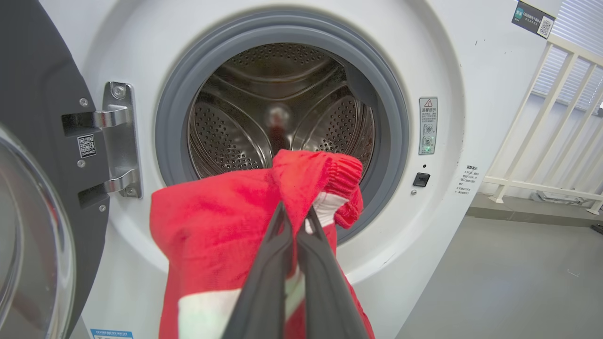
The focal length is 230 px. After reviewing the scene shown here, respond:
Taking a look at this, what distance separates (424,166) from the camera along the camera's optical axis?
13.63 inches

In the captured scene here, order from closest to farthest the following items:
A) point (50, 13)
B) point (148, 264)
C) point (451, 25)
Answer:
1. point (50, 13)
2. point (451, 25)
3. point (148, 264)

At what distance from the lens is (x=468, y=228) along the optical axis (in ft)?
3.83

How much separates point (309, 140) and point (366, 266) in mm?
375

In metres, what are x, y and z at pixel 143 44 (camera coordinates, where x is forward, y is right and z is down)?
(0.241, -0.165, -0.125)

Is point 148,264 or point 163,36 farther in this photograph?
point 148,264

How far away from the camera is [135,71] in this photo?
0.818ft

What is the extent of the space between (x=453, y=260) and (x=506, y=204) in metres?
0.77

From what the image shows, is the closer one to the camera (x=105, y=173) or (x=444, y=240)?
(x=105, y=173)

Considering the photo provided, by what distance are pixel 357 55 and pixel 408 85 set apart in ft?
0.27

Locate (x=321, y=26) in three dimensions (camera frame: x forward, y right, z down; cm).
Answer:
(25.6, 2.5, -15.2)

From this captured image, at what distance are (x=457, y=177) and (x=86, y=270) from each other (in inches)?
19.15

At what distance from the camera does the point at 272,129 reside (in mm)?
641

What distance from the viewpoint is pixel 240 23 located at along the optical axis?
0.25 m

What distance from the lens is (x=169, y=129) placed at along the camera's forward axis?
27.7 cm

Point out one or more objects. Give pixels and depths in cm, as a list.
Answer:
- steel drum [278,113]: 62.1 cm
- open door [37,189]: 17.7 cm

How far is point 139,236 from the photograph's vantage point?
31.7 centimetres

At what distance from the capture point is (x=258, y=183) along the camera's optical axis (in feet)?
0.38
